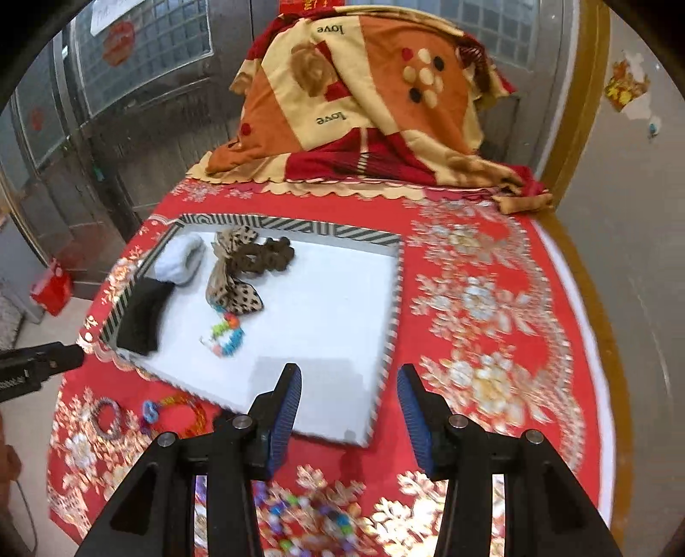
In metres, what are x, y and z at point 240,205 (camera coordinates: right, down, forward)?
(-0.175, -0.164, 0.396)

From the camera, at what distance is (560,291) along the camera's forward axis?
0.296m

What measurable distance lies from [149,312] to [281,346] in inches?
6.52

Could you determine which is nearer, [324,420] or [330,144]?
[324,420]

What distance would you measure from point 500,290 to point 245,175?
471mm

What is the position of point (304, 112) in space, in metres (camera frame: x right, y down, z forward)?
(-0.083, -0.385, 0.424)

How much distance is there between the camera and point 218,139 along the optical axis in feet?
2.059

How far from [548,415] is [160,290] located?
0.465 metres

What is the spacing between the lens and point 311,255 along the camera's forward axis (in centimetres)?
32.0

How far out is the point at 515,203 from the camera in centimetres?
38.3

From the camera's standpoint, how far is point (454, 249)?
336mm

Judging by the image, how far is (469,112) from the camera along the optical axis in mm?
424

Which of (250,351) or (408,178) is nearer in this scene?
(250,351)

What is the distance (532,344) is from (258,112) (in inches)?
24.09

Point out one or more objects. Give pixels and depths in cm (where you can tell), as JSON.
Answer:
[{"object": "desk", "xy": [492, 300], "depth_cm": 28.7}, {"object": "tray", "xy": [392, 300]}]

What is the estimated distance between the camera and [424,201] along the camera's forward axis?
40.0 cm

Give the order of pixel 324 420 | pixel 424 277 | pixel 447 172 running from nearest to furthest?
pixel 324 420, pixel 424 277, pixel 447 172

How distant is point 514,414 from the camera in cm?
20.8
